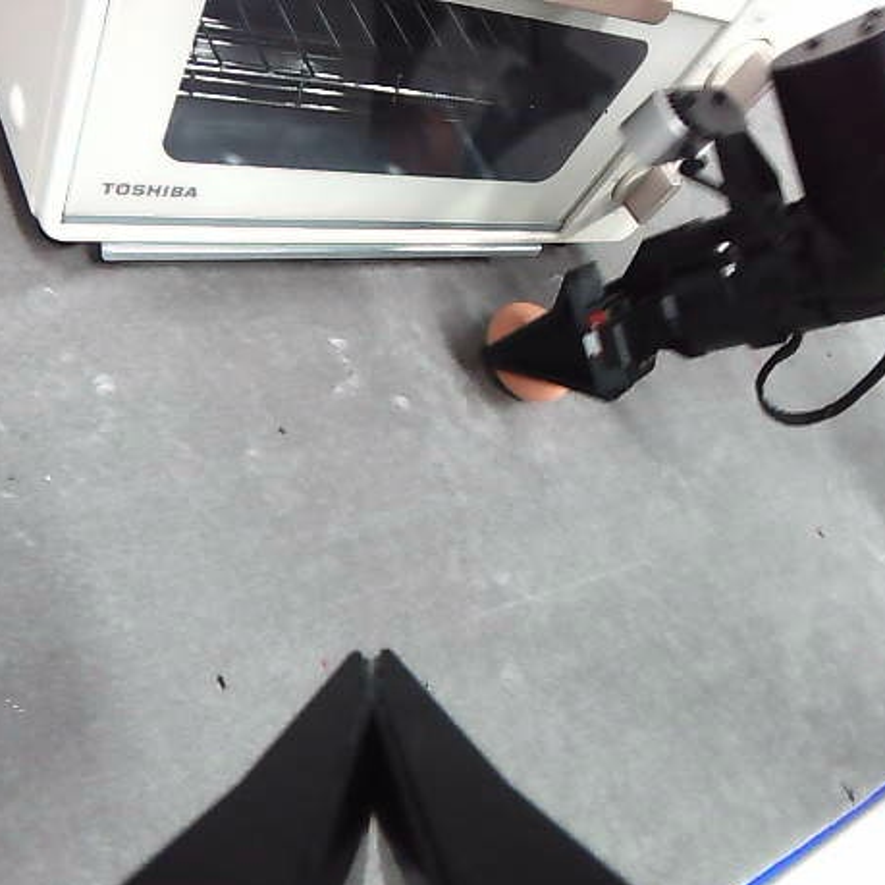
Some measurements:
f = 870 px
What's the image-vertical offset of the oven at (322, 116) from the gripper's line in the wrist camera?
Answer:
3.1 inches up
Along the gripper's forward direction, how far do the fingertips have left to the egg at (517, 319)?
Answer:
Approximately 14.3 inches
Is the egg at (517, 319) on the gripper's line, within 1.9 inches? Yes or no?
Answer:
No
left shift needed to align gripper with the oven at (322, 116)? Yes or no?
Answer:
Yes
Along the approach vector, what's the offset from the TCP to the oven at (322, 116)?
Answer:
Approximately 11.6 inches
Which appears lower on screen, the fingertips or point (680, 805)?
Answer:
Point (680, 805)
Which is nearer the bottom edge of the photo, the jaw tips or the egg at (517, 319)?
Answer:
The jaw tips
